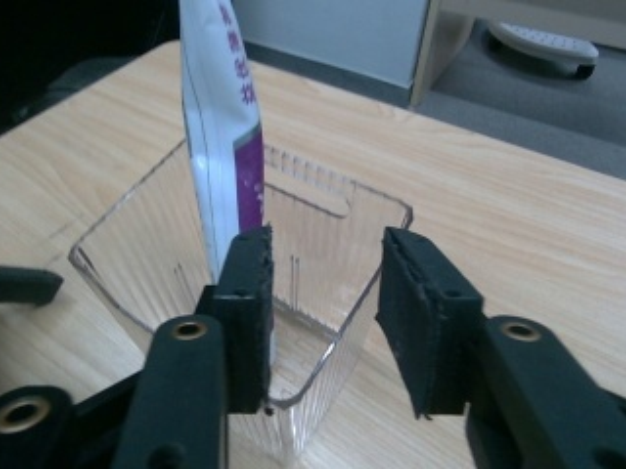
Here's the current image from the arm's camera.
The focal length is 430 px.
(1) Quick check: how far is the sachet at x=216, y=126 from the container at x=159, y=264? Report lengths in mm. Reply in plain English.
Solution: approx 80 mm
(2) distance camera pixel x=8, y=34
Report lengths in mm. Reply in plain English.
Solution: Somewhere near 1162 mm.
(3) Looking at this photo, what's the depth of pixel x=42, y=262? Report lengths in mm. Reply in plain English.
Solution: 289 mm, roughly.
(4) Let me know the depth of the sachet at x=216, y=126. Report lengths in mm. Reply in plain English.
Solution: Estimated at 180 mm.
(5) Not the pixel distance, the real one: how far is pixel x=229, y=85 from pixel x=8, y=34? Report lengths in mm. Reply in plain English.
Solution: Around 1398 mm.
(6) What's the depth of the container at x=159, y=264 in this frame? Report lengths in mm. Reply in plain English.
Solution: The camera is 214 mm from the container at x=159, y=264.
